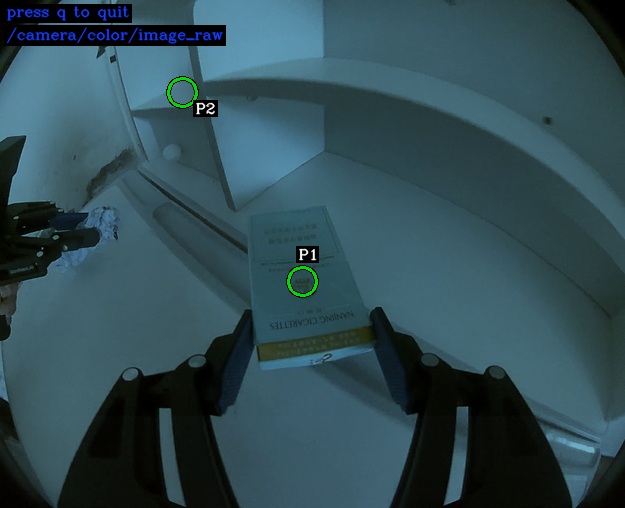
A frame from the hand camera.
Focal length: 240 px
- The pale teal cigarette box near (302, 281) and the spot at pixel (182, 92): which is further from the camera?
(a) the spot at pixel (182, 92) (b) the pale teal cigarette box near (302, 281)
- (a) the spot at pixel (182, 92)
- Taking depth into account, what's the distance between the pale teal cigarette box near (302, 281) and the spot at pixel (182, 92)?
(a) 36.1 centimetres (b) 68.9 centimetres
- (a) 36.1 centimetres
